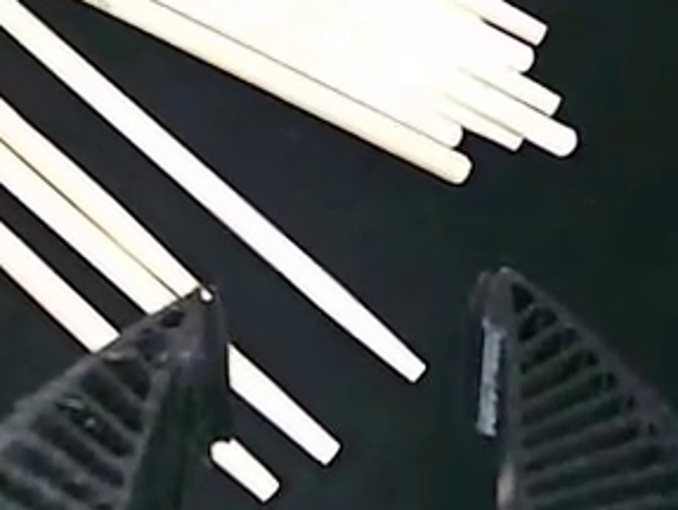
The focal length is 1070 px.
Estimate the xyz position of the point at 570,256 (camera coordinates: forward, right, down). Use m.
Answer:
(0.205, 0.044, 0.000)

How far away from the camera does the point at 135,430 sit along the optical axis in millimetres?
101

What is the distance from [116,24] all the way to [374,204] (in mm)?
59

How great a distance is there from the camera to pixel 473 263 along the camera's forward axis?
7.96 inches

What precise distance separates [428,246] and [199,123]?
0.049 m

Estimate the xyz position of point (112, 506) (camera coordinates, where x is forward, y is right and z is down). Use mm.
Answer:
(91, -19, 21)

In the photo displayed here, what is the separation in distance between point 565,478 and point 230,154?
10.9cm

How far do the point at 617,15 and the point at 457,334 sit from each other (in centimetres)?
7.3

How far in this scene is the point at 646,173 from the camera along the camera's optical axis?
21.0cm

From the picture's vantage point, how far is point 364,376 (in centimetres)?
19.6

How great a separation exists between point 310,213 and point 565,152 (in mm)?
51

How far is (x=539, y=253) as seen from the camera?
20.4 cm

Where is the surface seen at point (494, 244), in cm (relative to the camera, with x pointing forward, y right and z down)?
(20.3, 2.9, -0.2)

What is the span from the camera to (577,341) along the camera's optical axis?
12.6 centimetres

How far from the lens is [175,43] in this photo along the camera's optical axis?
0.197 meters

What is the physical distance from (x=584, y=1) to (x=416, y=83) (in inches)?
1.58

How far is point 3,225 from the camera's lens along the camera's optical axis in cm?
18.8

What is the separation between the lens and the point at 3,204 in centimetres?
19.0
